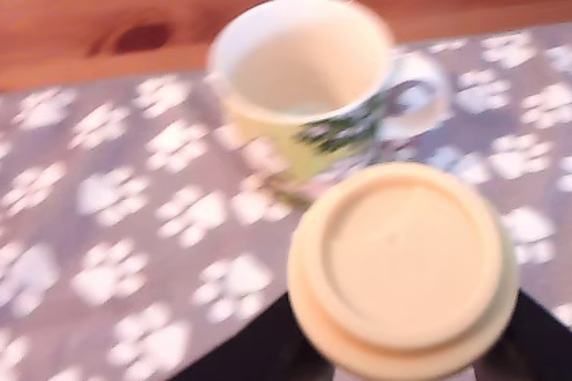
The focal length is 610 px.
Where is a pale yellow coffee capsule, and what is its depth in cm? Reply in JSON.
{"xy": [404, 283], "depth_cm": 8.3}
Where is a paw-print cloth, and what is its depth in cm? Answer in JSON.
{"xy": [114, 242], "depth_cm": 30.4}
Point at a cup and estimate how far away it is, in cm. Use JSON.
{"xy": [306, 68], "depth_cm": 33.4}
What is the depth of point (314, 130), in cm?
26.5
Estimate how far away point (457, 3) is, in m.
0.423
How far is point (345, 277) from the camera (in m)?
0.084
